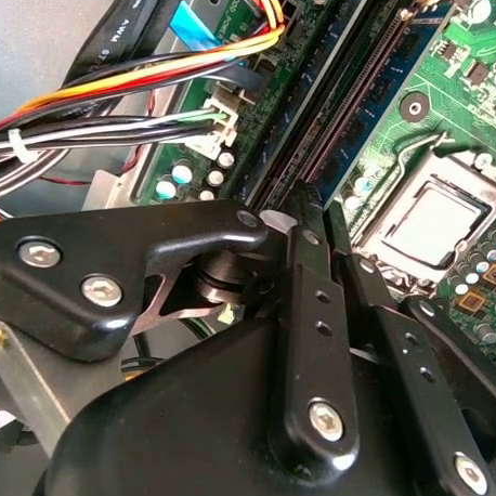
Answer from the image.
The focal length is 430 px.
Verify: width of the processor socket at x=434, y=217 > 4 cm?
Yes.

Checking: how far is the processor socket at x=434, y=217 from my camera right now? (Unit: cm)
18.7

